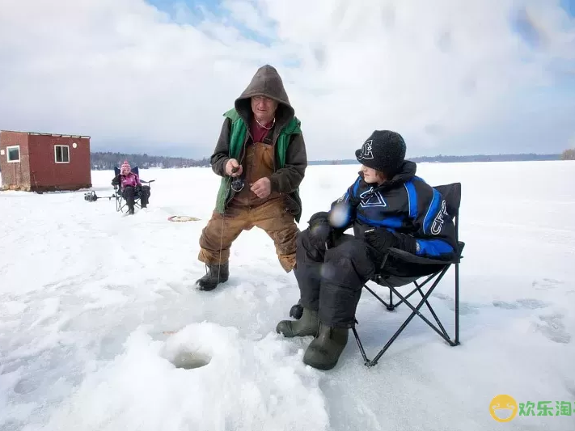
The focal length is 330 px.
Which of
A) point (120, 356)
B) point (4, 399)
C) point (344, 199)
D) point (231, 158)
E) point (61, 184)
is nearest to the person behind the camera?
point (4, 399)

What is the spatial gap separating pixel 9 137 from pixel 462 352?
23921mm

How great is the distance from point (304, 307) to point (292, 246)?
859 mm

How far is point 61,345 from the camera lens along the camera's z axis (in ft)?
7.16

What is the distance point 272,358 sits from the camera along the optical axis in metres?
1.99

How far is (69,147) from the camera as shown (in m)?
18.8

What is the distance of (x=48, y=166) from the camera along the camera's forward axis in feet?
58.6

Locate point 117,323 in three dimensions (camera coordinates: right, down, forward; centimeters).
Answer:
(-128, 82, 250)

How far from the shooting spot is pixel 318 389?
1.74 metres

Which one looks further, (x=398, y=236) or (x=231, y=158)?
(x=231, y=158)

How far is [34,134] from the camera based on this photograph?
1725 cm

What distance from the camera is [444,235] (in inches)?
79.2

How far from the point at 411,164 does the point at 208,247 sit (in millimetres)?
2012

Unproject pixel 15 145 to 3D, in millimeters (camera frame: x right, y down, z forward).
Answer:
(-14756, -3827, 17991)

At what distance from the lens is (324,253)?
221 centimetres

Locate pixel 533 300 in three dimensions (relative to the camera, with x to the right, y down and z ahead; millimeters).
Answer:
(2166, 747, 2924)

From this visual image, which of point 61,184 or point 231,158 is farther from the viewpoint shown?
point 61,184

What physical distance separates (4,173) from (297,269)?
23.5 m

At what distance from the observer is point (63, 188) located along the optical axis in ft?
61.4

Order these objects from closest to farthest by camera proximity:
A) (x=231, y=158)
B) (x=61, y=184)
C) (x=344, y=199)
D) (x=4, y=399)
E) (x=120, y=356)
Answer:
(x=4, y=399) → (x=120, y=356) → (x=344, y=199) → (x=231, y=158) → (x=61, y=184)

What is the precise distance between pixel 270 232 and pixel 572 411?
7.70 feet

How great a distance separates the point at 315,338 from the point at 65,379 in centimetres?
143
